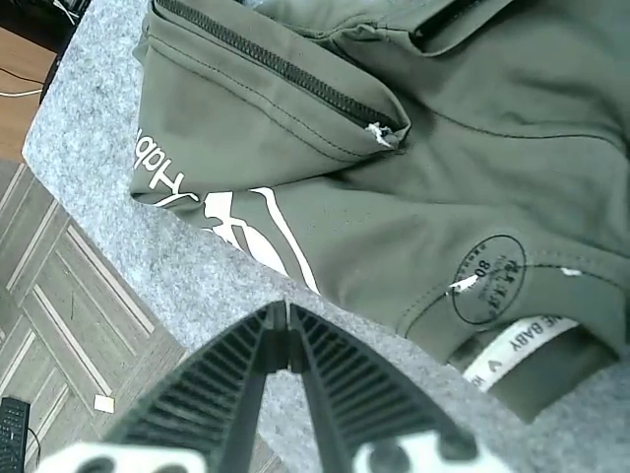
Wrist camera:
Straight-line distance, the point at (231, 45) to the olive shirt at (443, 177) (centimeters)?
approx. 11.2 cm
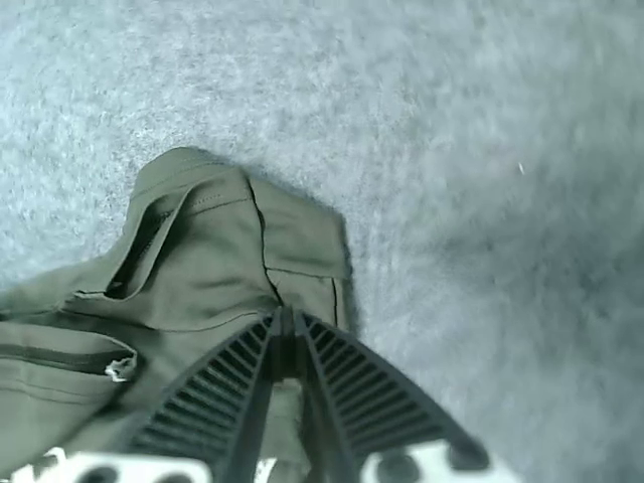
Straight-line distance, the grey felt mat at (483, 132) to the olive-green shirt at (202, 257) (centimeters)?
approx. 15.7 cm
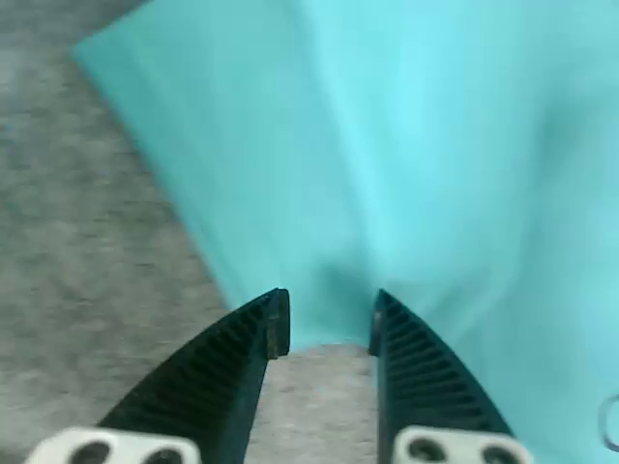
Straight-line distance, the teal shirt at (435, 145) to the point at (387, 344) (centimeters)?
approx. 6.6 cm
